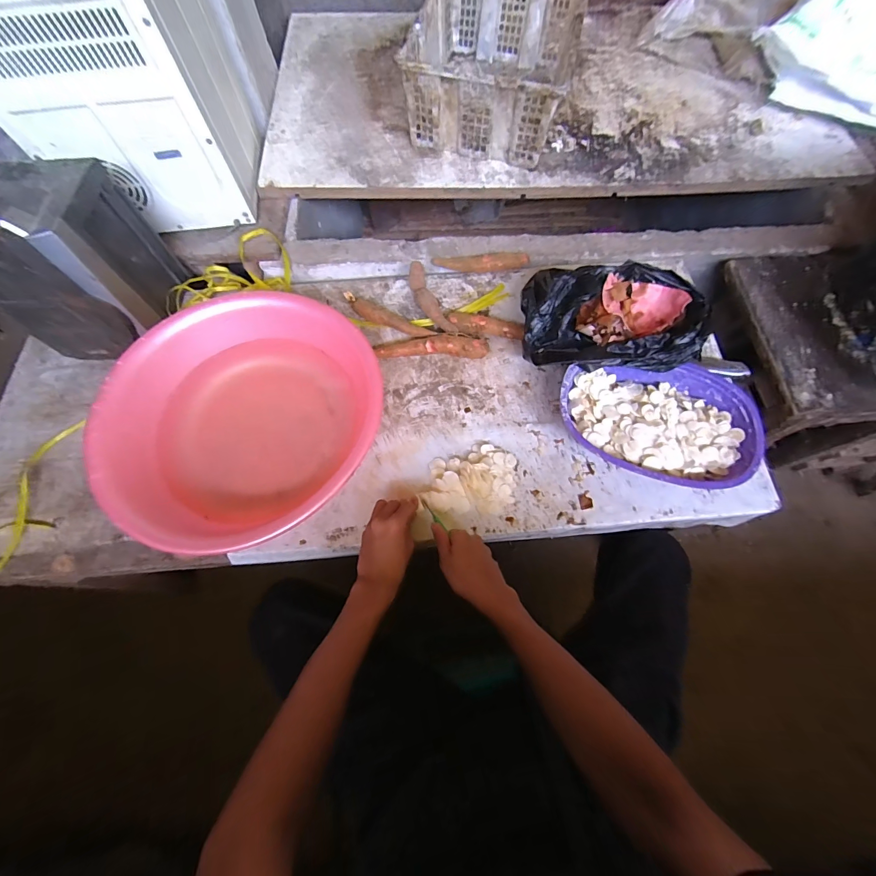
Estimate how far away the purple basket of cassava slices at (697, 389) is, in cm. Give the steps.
Opposite edges: (565, 426), (764, 426)
Real size ≈ 32.7 cm
Size in pixels = 764 - 565 = 199 px
Focal length ≈ 370 px
Depth = focal length · real size / size in pixels = 370 · 32.7 / 199 = 60.8 cm
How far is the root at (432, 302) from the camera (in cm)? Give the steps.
Opposite edges: (412, 262), (451, 333)
Real size ≈ 16.2 cm
Size in pixels = √((451 - 412)² + (333 - 262)²) = 81 px
Depth = focal length · real size / size in pixels = 370 · 16.2 / 81 = 74.0 cm
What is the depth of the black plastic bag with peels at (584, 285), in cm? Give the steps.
Opposite edges: (520, 310), (709, 317)
Real size ≈ 33.0 cm
Size in pixels = √((709 - 520)² + (317 - 310)²) = 189 px
Depth = focal length · real size / size in pixels = 370 · 33.0 / 189 = 64.6 cm
